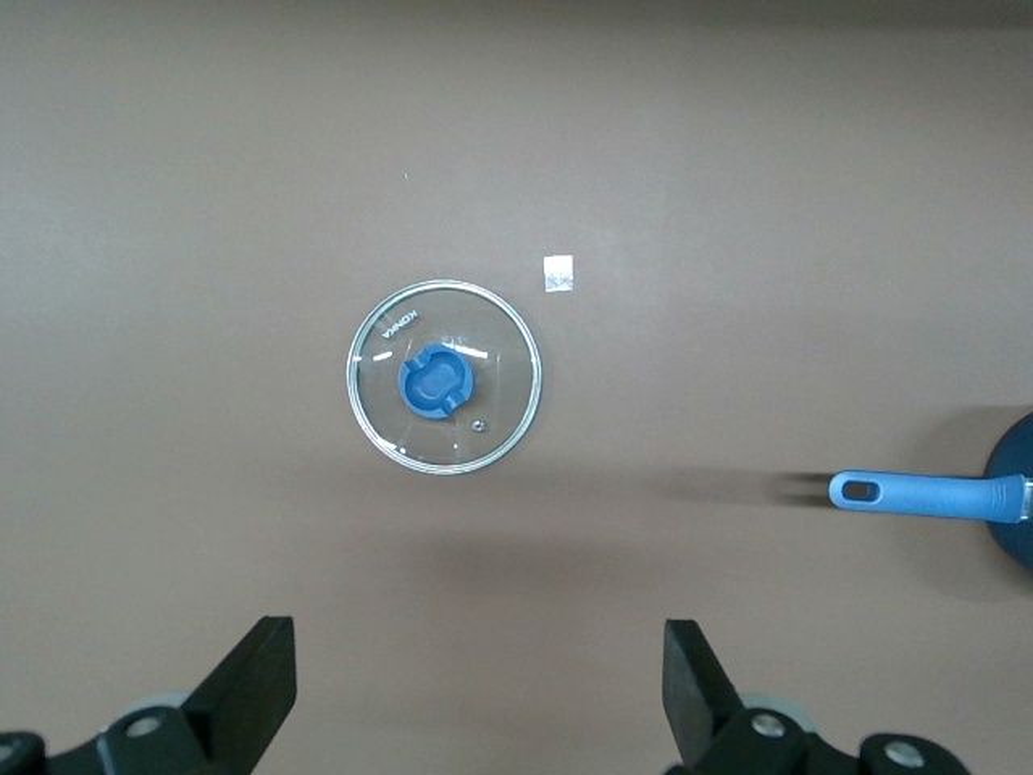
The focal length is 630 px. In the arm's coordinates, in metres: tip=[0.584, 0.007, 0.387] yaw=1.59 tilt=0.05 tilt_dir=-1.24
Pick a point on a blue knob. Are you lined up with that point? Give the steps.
Blue knob: pixel (436, 380)
Going straight down, the gripper lands at: (530, 418)
Gap right in the image ≈ -0.074 m
Gap up in the image ≈ 0.039 m
Image right, in the arm's axes = (cos(yaw), sin(yaw)) = (cos(1.59), sin(1.59)) = (-0.019, 1.000)
Image up, in the arm's axes = (-sin(yaw), cos(yaw)) = (-1.000, -0.019)
Move = gap right × image right + gap up × image up = -0.074 × (-0.019, 1.000) + 0.039 × (-1.000, -0.019) = (-0.038, -0.075) m
Goal = tip + move = (0.584, 0.007) + (-0.038, -0.075) = (0.546, -0.068) m
Distance to move = √((-0.038)² + (-0.075)²) = 0.084 m
Lined up (within 0.02 m)? 0.084 ≥ 0.02, so no
